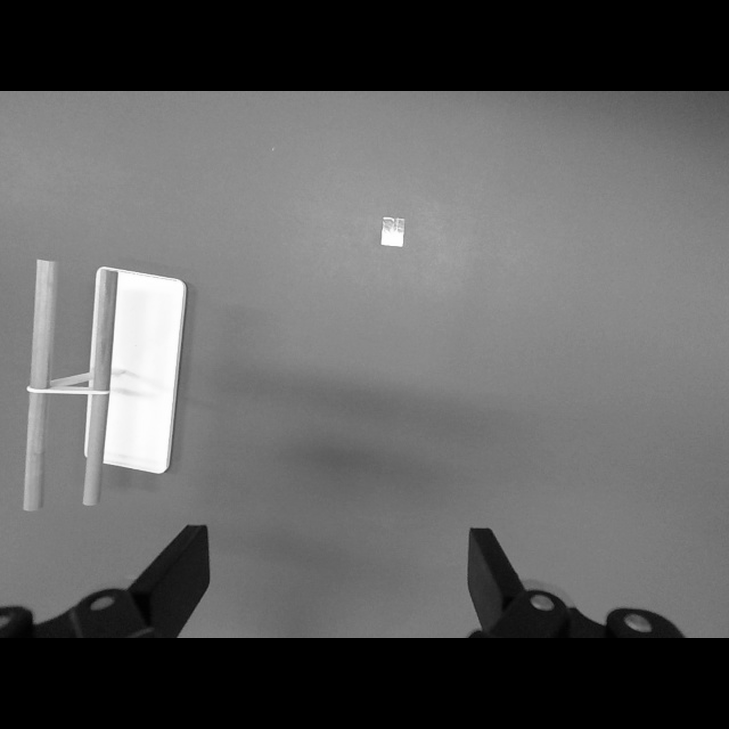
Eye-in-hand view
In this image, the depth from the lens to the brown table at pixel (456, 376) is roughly 51 centimeters.
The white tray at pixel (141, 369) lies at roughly 52 centimeters from the camera.
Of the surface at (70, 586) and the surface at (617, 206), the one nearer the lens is the surface at (617, 206).
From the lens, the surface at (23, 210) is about 51 centimeters away.
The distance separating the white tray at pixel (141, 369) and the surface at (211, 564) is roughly 26 centimeters.
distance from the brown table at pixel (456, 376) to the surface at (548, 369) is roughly 10 centimeters
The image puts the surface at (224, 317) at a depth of 52 centimeters.
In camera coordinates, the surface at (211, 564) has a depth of 56 centimeters.
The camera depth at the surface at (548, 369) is 50 centimeters.
